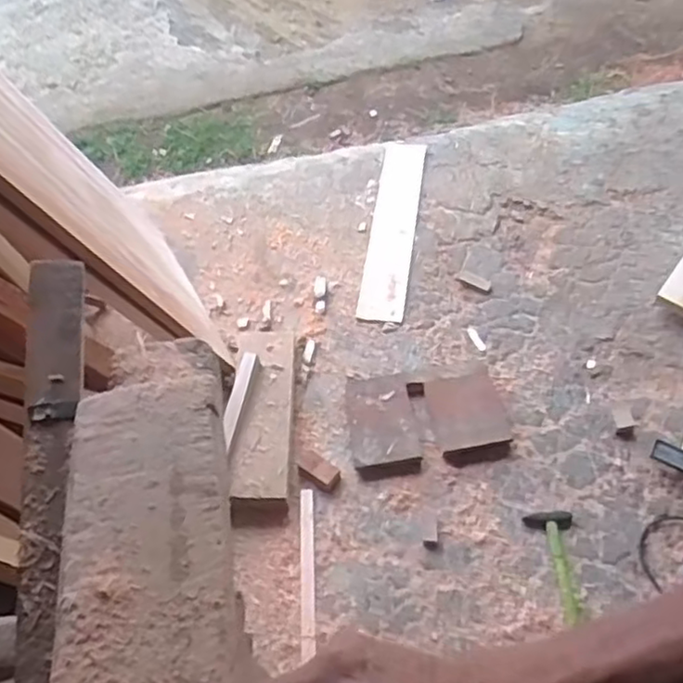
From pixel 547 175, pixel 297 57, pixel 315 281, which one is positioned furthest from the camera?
pixel 297 57

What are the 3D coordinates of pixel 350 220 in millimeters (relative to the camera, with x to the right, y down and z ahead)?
(24, -316, 1772)

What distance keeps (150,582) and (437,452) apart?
0.863m

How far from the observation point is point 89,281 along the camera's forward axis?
1144mm

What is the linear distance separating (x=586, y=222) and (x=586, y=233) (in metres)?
0.040

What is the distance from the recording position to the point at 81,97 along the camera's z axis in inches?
93.22

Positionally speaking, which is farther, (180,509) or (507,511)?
(507,511)

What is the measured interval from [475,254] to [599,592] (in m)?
0.814

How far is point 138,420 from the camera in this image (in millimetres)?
669

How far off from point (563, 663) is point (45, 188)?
103.6cm

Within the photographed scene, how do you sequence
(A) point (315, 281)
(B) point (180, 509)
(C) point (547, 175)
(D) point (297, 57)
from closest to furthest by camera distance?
(B) point (180, 509)
(A) point (315, 281)
(C) point (547, 175)
(D) point (297, 57)

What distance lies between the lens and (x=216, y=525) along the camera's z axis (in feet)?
2.003

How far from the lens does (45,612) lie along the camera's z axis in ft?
2.172

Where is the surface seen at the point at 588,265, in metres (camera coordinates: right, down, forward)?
(0.592, -0.181, 1.613)

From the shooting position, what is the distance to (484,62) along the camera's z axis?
2326mm

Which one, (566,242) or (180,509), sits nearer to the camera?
(180,509)

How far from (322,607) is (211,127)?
1516 millimetres

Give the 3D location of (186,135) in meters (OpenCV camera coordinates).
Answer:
(-0.486, -0.649, 2.145)

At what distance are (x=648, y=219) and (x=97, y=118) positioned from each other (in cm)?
175.6

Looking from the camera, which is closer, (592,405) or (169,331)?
(169,331)

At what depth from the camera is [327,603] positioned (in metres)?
1.238

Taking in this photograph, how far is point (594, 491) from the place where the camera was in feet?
4.324

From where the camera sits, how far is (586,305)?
1.558 m
